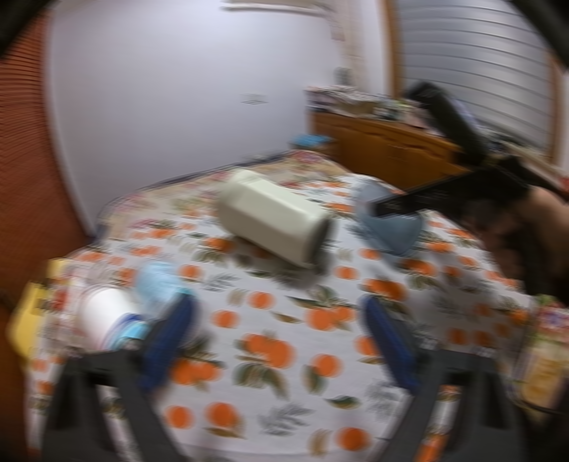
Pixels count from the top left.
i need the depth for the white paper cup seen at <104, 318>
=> Around 0.131 metres.
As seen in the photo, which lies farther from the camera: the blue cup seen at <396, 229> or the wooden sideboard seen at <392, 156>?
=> The wooden sideboard.
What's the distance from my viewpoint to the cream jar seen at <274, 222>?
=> Around 0.235 metres.
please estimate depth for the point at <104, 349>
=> Around 0.114 metres.
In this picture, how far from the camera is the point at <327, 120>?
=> Around 1.956 metres.
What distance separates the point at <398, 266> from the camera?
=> Around 0.252 metres.
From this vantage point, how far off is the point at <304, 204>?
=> Around 0.242 metres.
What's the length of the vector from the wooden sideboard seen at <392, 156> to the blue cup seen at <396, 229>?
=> Around 1.434 metres.
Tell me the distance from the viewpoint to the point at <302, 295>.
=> Around 0.228 metres.
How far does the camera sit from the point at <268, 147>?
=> Around 2.205 metres.
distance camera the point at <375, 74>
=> Around 1.644 metres.
